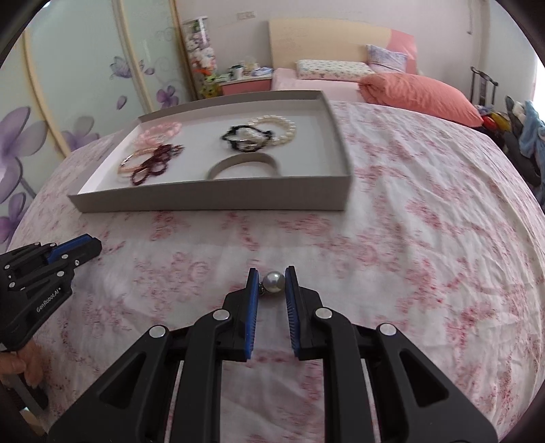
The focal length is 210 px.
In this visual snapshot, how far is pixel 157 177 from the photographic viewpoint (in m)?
0.212

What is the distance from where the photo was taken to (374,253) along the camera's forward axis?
0.132 m

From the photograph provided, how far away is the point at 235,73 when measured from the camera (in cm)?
155.2

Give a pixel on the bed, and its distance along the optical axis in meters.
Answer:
(426,239), 0.133 meters

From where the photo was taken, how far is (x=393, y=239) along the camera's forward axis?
0.449 feet

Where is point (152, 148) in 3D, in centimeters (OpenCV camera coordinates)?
(-17.3, -10.4, 25.5)

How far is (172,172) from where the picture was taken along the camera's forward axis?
21.3cm

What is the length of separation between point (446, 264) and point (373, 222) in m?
0.071

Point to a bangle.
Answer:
[244,165]

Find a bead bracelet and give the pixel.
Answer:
[244, 140]

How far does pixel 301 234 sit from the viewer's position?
14.8 cm

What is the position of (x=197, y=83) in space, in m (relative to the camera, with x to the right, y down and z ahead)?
(-0.774, -1.415, 1.727)

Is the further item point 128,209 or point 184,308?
point 128,209

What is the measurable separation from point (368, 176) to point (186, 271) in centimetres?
17.6

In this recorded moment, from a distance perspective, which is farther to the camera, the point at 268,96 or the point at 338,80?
the point at 338,80

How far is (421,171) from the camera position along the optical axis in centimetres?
18.1

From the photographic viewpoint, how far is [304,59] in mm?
1480

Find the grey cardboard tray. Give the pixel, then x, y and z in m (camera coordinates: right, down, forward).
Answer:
(211, 199), at (-0.047, -0.016, 0.157)

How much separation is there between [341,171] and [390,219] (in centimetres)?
5.7

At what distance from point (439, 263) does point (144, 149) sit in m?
0.370

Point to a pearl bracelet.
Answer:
(276,128)

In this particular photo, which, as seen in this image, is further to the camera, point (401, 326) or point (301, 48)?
point (301, 48)
